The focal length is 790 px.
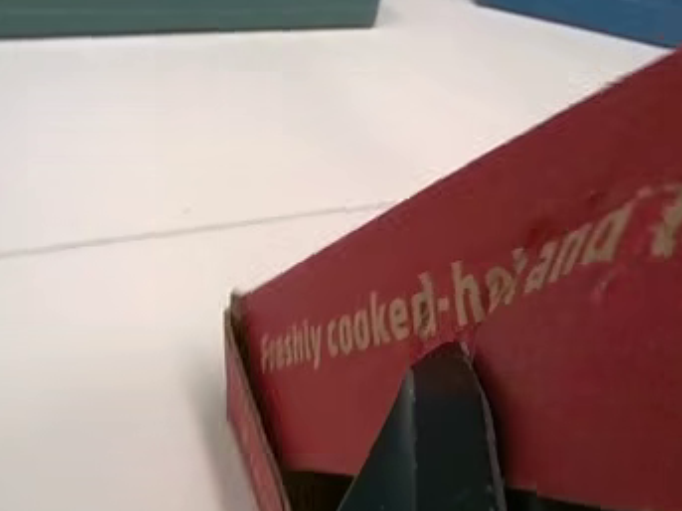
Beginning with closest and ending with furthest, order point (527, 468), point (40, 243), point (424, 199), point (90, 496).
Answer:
point (527, 468) < point (424, 199) < point (90, 496) < point (40, 243)

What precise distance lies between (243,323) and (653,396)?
15.1 cm

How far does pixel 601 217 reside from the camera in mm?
72

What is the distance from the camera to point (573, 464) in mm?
67

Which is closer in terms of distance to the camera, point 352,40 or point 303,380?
point 303,380

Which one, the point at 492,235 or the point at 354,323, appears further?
the point at 354,323

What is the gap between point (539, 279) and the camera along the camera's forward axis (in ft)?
0.26

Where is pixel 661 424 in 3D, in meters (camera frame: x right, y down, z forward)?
(0.026, 0.013, 0.060)

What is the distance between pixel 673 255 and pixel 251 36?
425mm

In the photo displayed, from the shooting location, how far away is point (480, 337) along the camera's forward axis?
0.09m

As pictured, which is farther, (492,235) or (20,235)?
(20,235)

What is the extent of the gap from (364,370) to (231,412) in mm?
105

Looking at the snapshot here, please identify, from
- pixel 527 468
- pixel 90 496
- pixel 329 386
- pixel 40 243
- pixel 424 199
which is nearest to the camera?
pixel 527 468

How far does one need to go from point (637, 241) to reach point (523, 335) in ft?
0.06

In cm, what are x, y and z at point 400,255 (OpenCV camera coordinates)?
(0.9, 0.0, 11.4)

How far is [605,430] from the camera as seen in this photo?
0.06 meters

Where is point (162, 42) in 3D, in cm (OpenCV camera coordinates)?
(-9.6, -11.5, 43.9)

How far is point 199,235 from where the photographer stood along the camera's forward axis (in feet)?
0.98

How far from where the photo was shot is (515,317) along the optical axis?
8.1 centimetres

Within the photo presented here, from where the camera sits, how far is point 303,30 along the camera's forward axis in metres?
0.48

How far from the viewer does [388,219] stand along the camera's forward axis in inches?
4.71
